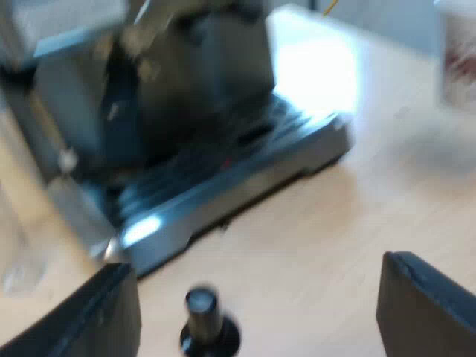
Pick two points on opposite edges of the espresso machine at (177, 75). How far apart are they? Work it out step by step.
Physical size ≈ 29.4 cm
Edges: (34, 161), (265, 24)
Apparent size = √((265 - 34)² + (161 - 24)²) = 269 px
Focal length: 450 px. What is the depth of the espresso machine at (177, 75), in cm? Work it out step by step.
Depth = focal length × physical size / apparent size = 450 × 29.4 / 269 = 49.2 cm
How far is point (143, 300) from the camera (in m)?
0.404
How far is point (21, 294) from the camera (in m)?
0.415
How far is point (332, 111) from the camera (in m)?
0.522
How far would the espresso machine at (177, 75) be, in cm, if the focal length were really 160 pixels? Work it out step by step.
Depth = focal length × physical size / apparent size = 160 × 29.4 / 269 = 17.5 cm
